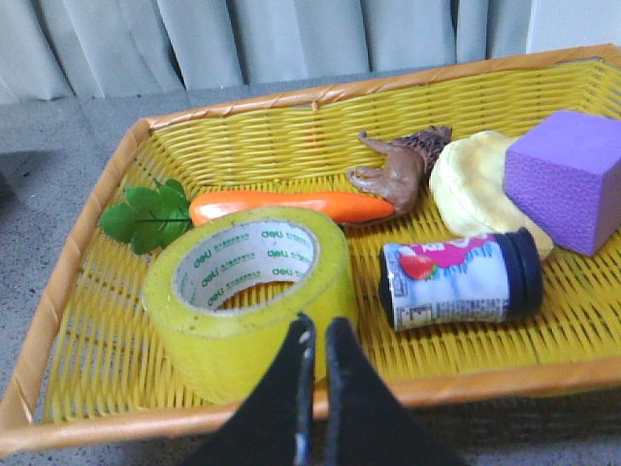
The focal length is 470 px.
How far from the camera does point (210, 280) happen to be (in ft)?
0.96

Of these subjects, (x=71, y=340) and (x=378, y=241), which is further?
(x=378, y=241)

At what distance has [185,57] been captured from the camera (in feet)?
1.96

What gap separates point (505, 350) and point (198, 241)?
18.2 centimetres

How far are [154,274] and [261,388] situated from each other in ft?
0.64

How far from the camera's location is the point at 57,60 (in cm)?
63.5

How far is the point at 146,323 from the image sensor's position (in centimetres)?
29.0

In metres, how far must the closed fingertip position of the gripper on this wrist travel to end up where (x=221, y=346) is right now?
0.11

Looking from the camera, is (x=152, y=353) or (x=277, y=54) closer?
(x=152, y=353)

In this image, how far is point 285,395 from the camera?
79 mm

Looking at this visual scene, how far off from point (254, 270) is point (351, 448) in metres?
0.25

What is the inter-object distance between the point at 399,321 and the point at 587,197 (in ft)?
0.42

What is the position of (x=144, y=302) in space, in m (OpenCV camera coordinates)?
(-0.086, 0.040, 0.241)

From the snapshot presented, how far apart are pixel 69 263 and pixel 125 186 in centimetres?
8.7

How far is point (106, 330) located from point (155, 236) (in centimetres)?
8.5

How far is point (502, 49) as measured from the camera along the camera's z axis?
22.86 inches

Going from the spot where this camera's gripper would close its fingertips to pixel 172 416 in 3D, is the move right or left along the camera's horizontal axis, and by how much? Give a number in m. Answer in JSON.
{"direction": "left", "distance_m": 0.056}

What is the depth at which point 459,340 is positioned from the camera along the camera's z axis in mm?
264

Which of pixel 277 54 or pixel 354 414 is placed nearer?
pixel 354 414

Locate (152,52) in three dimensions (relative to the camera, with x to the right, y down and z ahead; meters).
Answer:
(-0.199, -0.209, 0.590)

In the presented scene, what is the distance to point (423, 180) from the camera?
37.2cm

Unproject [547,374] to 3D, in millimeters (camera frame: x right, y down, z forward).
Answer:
(84, 54, 172)

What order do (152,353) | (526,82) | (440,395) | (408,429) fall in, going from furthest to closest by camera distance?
(526,82) → (152,353) → (440,395) → (408,429)

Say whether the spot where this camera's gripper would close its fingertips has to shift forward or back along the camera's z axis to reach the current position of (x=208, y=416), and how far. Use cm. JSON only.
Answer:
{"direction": "forward", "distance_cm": 6.5}

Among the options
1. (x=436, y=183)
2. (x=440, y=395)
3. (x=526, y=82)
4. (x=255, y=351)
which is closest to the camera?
(x=440, y=395)

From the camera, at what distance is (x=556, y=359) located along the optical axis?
247 mm

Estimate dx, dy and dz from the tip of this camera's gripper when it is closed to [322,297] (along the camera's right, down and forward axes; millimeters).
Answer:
(3, 4, 108)
